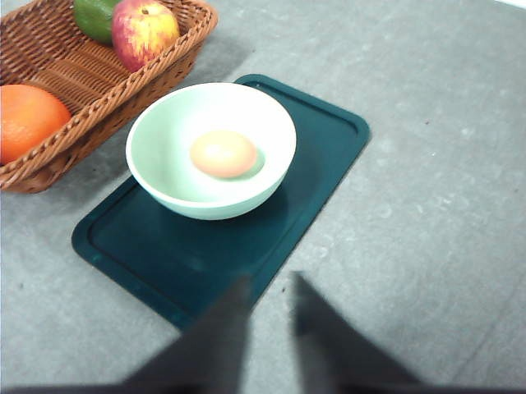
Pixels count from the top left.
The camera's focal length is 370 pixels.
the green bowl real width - 132 mm.
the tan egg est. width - 62 mm.
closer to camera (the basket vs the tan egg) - The tan egg.
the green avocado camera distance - 413 mm.
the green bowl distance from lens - 329 mm.
